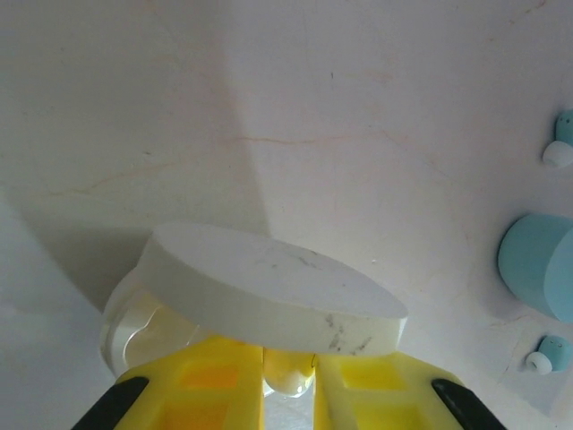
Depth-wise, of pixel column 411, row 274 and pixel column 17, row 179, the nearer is pixel column 17, row 179.
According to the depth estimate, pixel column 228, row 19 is 8.8 cm from the camera.
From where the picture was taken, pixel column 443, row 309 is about 16.1 cm away.
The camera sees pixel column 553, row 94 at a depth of 15.6 cm.
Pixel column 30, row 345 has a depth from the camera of 8.7 cm.
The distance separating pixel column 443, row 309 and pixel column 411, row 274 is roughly 3.3 cm.
